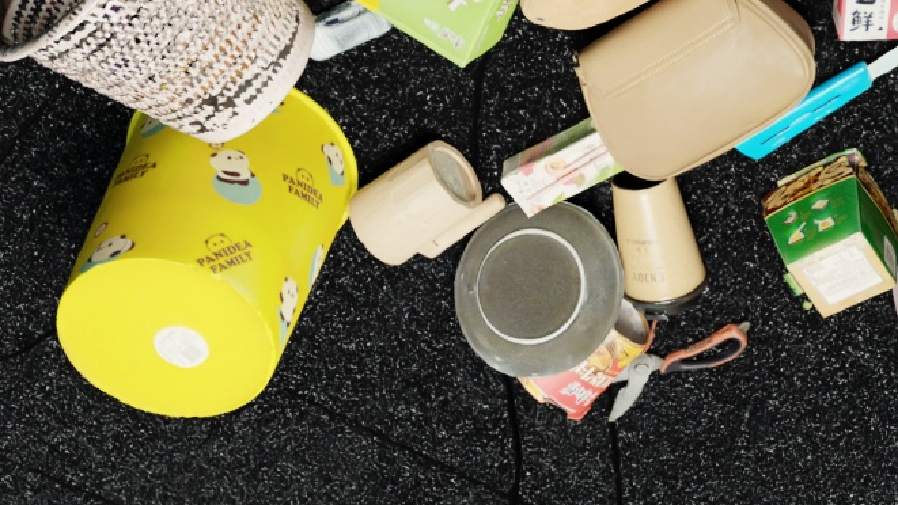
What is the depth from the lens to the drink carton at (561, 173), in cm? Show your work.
Edges: (507, 193), (605, 144)
True size parallel to the image plane ≈ 10.5 cm
Size in pixels = sqrt((605 - 507)^2 + (193 - 144)^2) = 110 px
Focal length ≈ 1250 px
Distance = focal length * true size / size in pixels = 1250 * 10.5 / 110 = 119.3 cm
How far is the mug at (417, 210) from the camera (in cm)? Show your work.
Edges: (364, 246), (473, 168)
True size parallel to the image plane ≈ 13.2 cm
Size in pixels = sqrt((473 - 364)^2 + (246 - 168)^2) = 134 px
Distance = focal length * true size / size in pixels = 1250 * 13.2 / 134 = 123.1 cm
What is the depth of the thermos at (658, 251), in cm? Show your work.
Edges: (648, 180), (671, 314)
True size parallel to the image plane ≈ 13.3 cm
Size in pixels = sqrt((671 - 648)^2 + (314 - 180)^2) = 136 px
Distance = focal length * true size / size in pixels = 1250 * 13.3 / 136 = 122.2 cm
